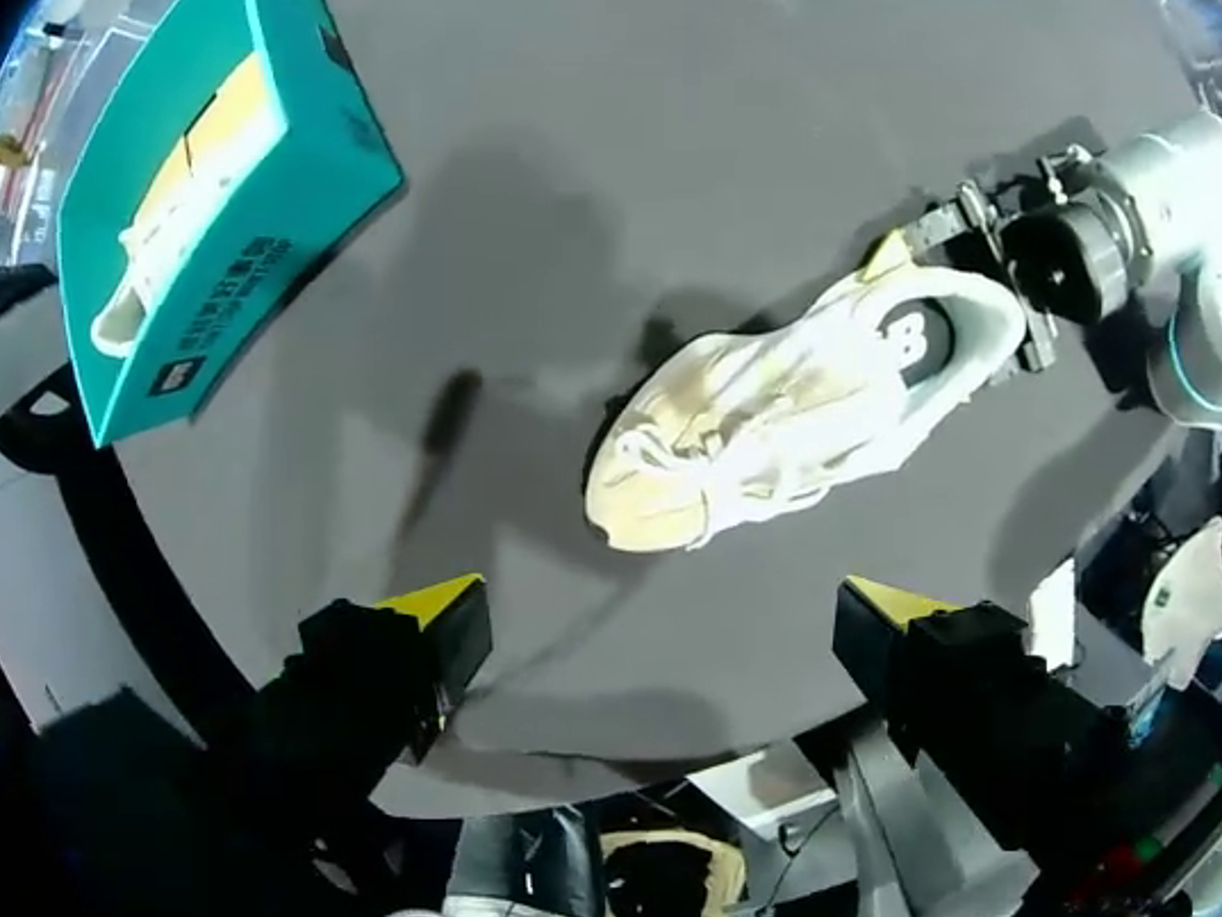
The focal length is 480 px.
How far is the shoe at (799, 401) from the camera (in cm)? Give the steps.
Physical size ≈ 9.3 cm
Opposite edges: (763, 334), (842, 483)
Apparent size = √((842 - 763)² + (483 - 334)²) = 169 px
Distance from the camera = focal length · physical size / apparent size = 480 · 9.3 / 169 = 26.4 cm
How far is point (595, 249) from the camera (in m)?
0.306
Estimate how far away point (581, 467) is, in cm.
33.8
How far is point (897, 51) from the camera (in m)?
0.278
